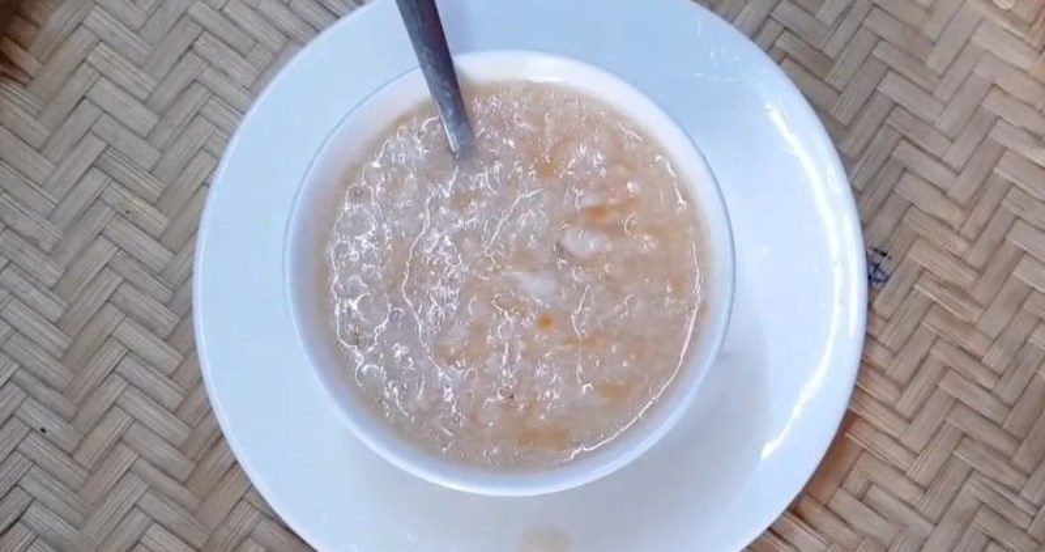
**Determine the physical width of the white ceramic bowl seen at (328, 200). Round it.**
12cm

**check: width of the bowl of porridge seen at (510, 275) < 6cm?**
no

**Estimate how far from the lens the bowl of porridge seen at (510, 275) is. Round it.**
55cm

**what depth is the white ceramic bowl seen at (328, 200) at
Round it.**
55cm

